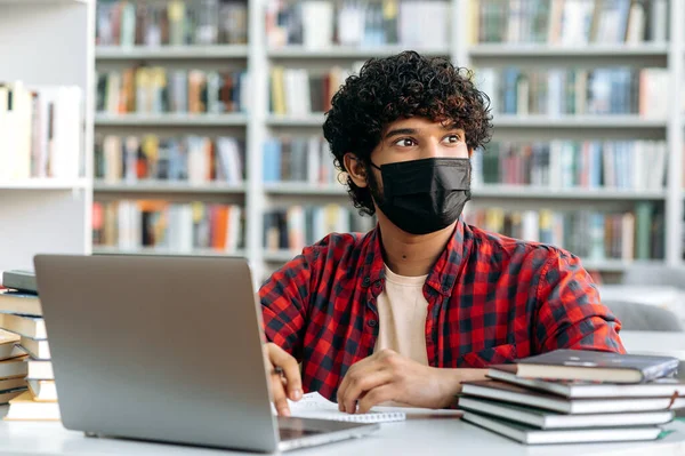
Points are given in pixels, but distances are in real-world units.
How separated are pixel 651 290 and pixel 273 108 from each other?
224 cm

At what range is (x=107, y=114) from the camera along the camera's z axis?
5258 mm

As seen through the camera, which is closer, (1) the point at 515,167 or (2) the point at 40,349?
(2) the point at 40,349

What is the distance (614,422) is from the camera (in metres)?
1.26

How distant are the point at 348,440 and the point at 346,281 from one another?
66 cm

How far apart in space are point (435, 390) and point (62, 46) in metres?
1.66

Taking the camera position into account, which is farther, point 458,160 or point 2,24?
point 2,24

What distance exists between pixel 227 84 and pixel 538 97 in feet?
5.15

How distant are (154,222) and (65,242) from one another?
2579 mm

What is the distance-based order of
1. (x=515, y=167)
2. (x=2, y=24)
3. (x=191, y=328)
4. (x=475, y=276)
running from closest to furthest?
(x=191, y=328) → (x=475, y=276) → (x=2, y=24) → (x=515, y=167)

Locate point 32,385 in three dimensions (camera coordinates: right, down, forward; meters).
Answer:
(-0.45, 0.23, 1.45)

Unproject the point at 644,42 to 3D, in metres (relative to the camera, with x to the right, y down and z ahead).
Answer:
(1.46, -0.90, 4.80)

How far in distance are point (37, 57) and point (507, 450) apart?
1913 millimetres

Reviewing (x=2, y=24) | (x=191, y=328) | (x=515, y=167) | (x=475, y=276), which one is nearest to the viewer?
(x=191, y=328)

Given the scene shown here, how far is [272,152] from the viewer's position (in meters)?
5.09

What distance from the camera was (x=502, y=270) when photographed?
1.79m

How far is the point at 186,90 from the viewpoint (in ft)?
16.9

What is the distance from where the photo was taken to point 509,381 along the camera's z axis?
1.33m

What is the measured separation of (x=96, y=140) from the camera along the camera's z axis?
543cm

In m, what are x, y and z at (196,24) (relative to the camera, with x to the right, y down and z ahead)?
(-0.76, -1.06, 5.16)

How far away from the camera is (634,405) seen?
1263mm

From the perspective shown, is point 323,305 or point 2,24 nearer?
point 323,305

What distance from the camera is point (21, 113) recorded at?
2.42 m
